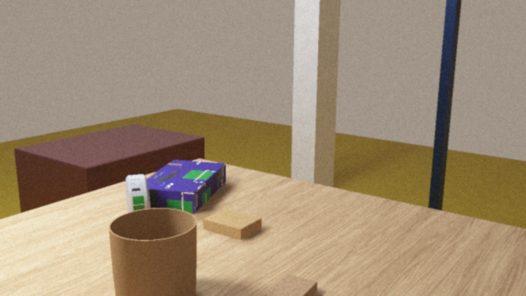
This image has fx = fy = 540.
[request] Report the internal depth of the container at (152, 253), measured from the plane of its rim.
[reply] ~10 cm.
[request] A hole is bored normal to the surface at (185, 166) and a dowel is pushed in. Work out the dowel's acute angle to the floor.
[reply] ~90°.
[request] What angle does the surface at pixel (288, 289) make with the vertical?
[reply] ~90°.
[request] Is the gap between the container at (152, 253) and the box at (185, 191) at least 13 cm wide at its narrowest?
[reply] Yes.
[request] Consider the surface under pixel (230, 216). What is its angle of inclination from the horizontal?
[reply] ~0°.
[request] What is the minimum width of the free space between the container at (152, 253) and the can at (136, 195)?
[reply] ~20 cm.
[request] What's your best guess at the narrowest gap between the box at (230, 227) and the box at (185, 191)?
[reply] ~6 cm.
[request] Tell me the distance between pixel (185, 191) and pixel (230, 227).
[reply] ~15 cm.
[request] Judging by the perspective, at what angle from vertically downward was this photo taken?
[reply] ~76°.
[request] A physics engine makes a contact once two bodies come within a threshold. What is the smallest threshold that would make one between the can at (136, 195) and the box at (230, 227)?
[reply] ~10 cm.
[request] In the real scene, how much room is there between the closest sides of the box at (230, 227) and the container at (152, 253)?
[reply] ~16 cm.
